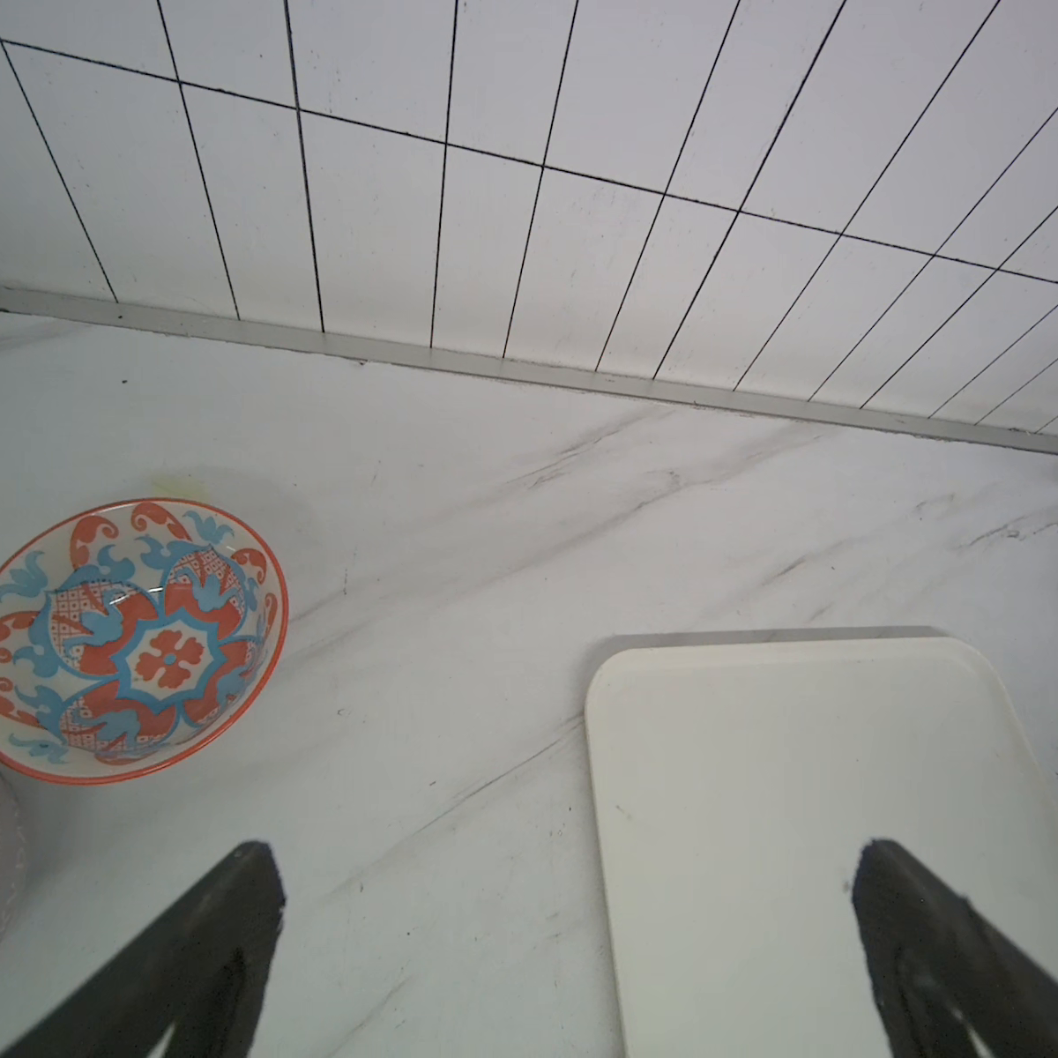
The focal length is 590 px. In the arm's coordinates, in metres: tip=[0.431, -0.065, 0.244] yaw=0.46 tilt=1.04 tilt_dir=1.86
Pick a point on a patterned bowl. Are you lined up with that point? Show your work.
Patterned bowl: at (124, 641)
Going straight down, the gripper lands at: (427, 901)
Gap right in the picture ~ -0.157 m
Gap up in the picture ~ 0.102 m
Picture right, in the arm's axes = (cos(yaw), sin(yaw)) = (cos(0.46), sin(0.46)) = (0.896, 0.444)
Picture up, in the arm's axes = (-sin(yaw), cos(yaw)) = (-0.444, 0.896)
Move = gap right * picture right + gap up * picture up = -0.157 * (0.896, 0.444) + 0.102 * (-0.444, 0.896) = (-0.186, 0.022) m
New position = tip + move = (0.431, -0.065) + (-0.186, 0.022) = (0.245, -0.043) m
Distance to move = sqrt((-0.186)**2 + 0.022**2) = 0.187 m
Lined up (within 0.02 m)? 0.187 >= 0.02, so no
